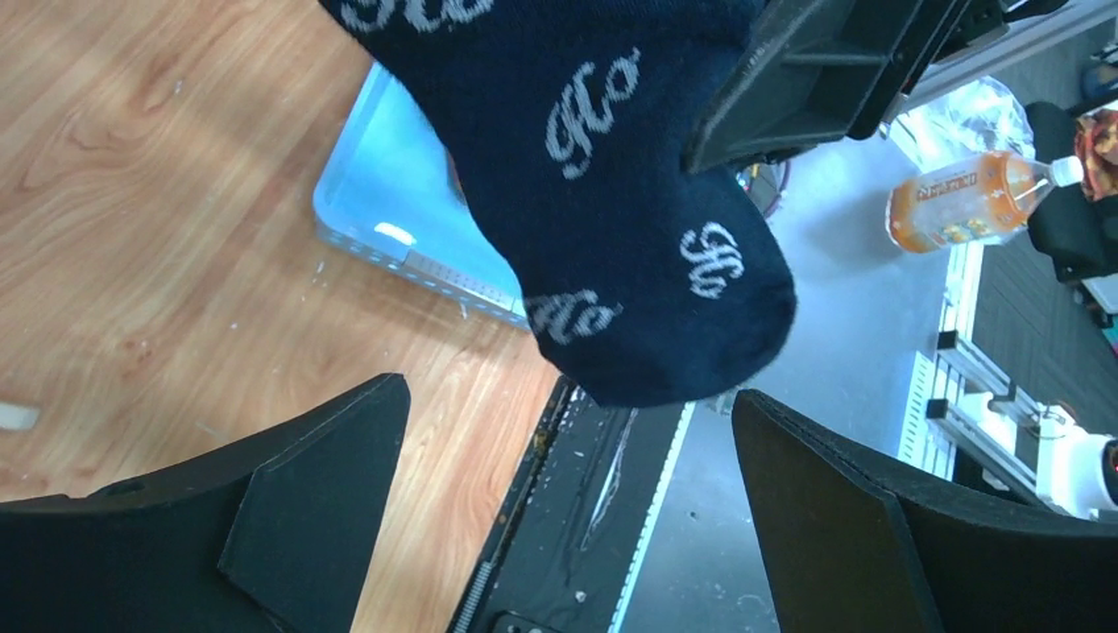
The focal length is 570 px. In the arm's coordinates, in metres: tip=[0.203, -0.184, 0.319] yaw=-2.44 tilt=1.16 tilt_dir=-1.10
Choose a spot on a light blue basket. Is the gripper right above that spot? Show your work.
Light blue basket: pixel (393, 218)
Where the gripper would land: (370, 426)
Gap right in the picture ~ 0.000 m
Gap up in the picture ~ 0.161 m
Picture right, in the arm's axes = (cos(yaw), sin(yaw)) = (cos(-2.44), sin(-2.44)) = (-0.764, -0.645)
Picture up, in the arm's axes = (-sin(yaw), cos(yaw)) = (0.645, -0.764)
Move = gap right * picture right + gap up * picture up = 0.000 * (-0.764, -0.645) + 0.161 * (0.645, -0.764) = (0.104, -0.123) m
Target = tip + move = (0.203, -0.184) + (0.104, -0.123) = (0.307, -0.307) m
Length of the move = sqrt(0.104**2 + (-0.123)**2) = 0.161 m
Lined up (within 0.02 m)? 0.161 >= 0.02, so no
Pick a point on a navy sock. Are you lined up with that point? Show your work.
Navy sock: pixel (564, 86)
Where the gripper would land: (370, 426)
Gap right in the picture ~ -0.020 m (measured in the arm's xy plane; from this camera angle, the point appears right of the landing spot)
Gap up in the picture ~ 0.064 m
Picture right, in the arm's axes = (cos(yaw), sin(yaw)) = (cos(-2.44), sin(-2.44)) = (-0.764, -0.645)
Picture up, in the arm's axes = (-sin(yaw), cos(yaw)) = (0.645, -0.764)
Move = gap right * picture right + gap up * picture up = -0.020 * (-0.764, -0.645) + 0.064 * (0.645, -0.764) = (0.057, -0.036) m
Target = tip + move = (0.203, -0.184) + (0.057, -0.036) = (0.260, -0.220) m
Length of the move = sqrt(0.057**2 + (-0.036)**2) = 0.067 m
Lined up (within 0.02 m)? 0.067 >= 0.02, so no
